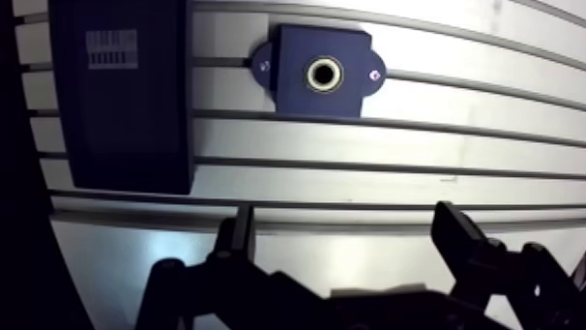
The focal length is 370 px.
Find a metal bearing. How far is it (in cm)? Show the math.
Location: (324, 74)
Edges: (324, 56), (324, 92)
Size in pixels = 92 - 56 = 36 px
Real size ≈ 3.0 cm
Distance = focal length × real size / size in pixels = 370 × 3.0 / 36 = 30.8 cm
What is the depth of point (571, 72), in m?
0.319
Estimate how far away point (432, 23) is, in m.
0.304
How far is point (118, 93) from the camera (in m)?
0.315
